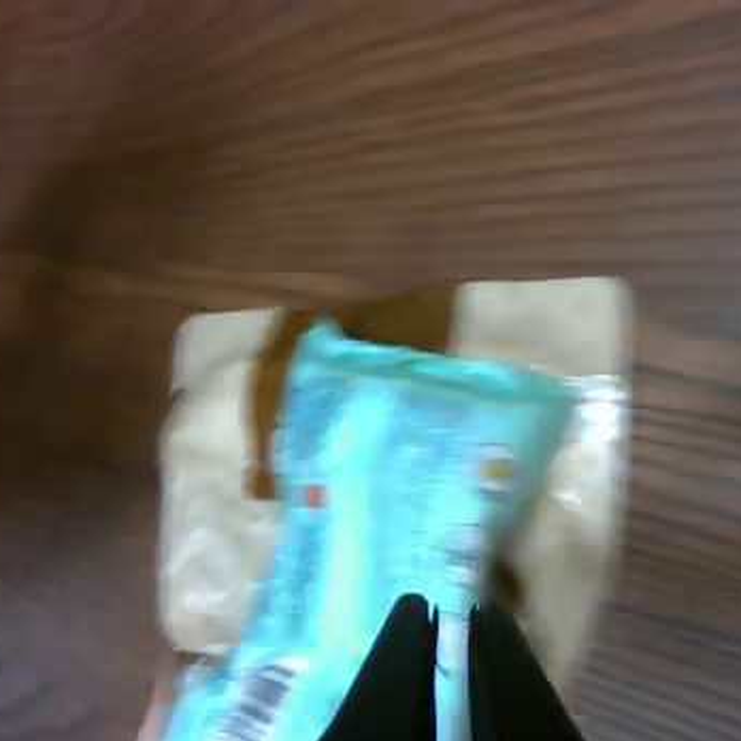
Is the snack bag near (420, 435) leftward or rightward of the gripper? Left.
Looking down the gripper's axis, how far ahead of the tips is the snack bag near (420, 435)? 6.0 cm.
